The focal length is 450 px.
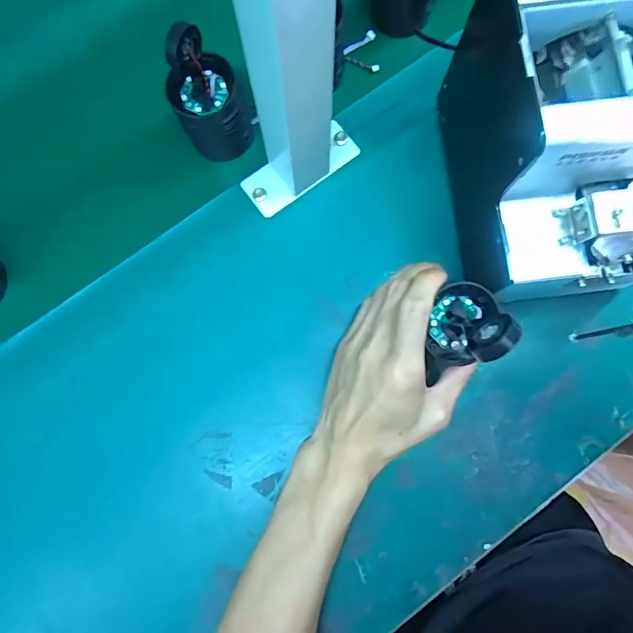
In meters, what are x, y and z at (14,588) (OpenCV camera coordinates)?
(-0.226, 0.204, 0.338)

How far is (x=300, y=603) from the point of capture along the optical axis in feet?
0.932

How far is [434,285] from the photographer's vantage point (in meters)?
0.275

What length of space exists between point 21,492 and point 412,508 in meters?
0.305

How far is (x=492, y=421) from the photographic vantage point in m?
0.347

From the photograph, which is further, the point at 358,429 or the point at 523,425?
the point at 523,425

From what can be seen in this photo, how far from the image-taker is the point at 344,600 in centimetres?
32.1

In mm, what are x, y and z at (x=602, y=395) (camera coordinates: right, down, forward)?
(218, 60, 344)

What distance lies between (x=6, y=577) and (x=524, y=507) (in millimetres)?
394

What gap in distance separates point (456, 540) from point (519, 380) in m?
0.128

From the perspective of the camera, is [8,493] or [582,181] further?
[8,493]

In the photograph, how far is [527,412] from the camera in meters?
0.348

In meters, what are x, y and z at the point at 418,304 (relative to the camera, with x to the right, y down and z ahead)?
(0.060, -0.007, 0.266)

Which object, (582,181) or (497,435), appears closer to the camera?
(582,181)

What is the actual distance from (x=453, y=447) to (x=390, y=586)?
4.30 inches

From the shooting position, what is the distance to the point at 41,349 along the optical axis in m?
0.364

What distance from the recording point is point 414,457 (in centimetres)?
33.6

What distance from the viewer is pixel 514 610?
351 millimetres

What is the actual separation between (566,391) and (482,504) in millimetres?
107

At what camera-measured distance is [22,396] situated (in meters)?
0.359

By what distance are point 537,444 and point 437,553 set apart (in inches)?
4.40
